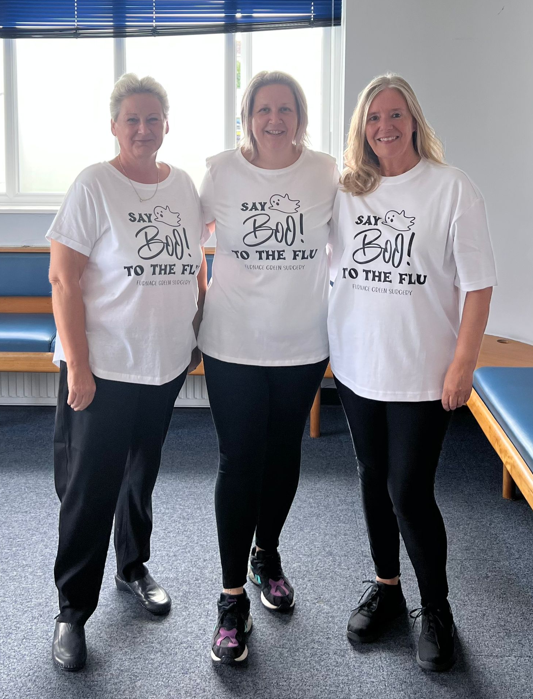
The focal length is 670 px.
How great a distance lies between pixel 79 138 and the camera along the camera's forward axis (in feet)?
13.5

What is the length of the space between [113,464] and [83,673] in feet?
1.82

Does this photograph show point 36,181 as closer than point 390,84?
No

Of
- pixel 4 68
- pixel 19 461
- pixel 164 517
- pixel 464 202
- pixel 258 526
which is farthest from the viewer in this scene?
pixel 4 68

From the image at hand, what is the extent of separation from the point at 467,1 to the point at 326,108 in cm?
96

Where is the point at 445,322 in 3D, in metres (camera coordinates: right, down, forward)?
(0.44, -0.07, 1.62)

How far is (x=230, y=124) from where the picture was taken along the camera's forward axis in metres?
4.10

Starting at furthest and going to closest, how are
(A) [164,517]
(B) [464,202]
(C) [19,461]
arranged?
(C) [19,461] > (A) [164,517] > (B) [464,202]

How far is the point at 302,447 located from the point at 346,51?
2.07 metres

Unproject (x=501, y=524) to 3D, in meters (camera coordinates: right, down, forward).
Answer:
(0.90, 0.67, 2.55)

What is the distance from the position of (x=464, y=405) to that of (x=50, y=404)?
2.40 m

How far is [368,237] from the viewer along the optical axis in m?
1.63

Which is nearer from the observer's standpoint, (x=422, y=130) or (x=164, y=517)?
(x=422, y=130)

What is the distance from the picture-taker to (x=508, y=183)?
3.40m

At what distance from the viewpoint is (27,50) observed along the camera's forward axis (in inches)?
158

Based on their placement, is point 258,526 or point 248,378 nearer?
point 248,378

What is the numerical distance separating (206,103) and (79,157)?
853 millimetres

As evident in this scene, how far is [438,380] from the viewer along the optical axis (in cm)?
162

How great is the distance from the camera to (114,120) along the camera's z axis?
168cm

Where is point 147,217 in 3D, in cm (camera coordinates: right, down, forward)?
(-30, -33, 165)

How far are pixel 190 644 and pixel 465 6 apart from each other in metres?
3.22

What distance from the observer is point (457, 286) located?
5.43 feet

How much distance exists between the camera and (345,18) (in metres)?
3.50
